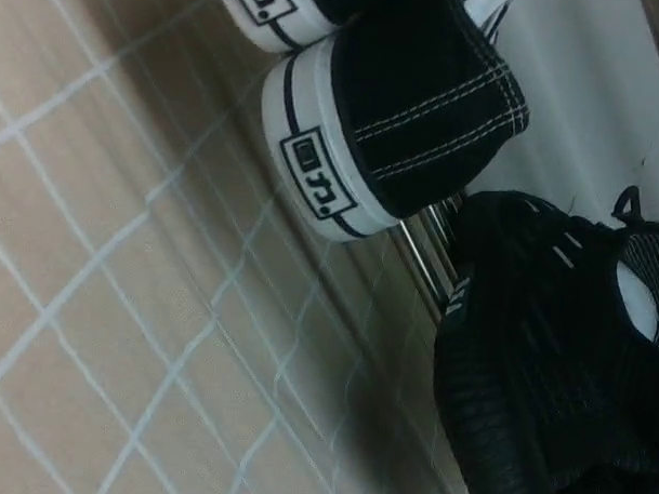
Q: How far from the camera would you say pixel (475, 278) is? (Unit: centimeters) Roughly is fine.
A: 47 centimeters.
Q: how far apart pixel (211, 48) and pixel (172, 356)
(Unit: centimeters) Roughly is fine.
A: 21 centimeters.
Q: i need the depth for pixel (231, 275)
(Unit: centimeters) Roughly is fine.
A: 46 centimeters.
Q: From this vantage point, how far off is pixel (311, 167)? (Unit: centimeters) Roughly is fine.
A: 35 centimeters.
Q: Work out which of pixel (547, 31) and pixel (114, 243) is closer to the camera.
A: Pixel (114, 243).
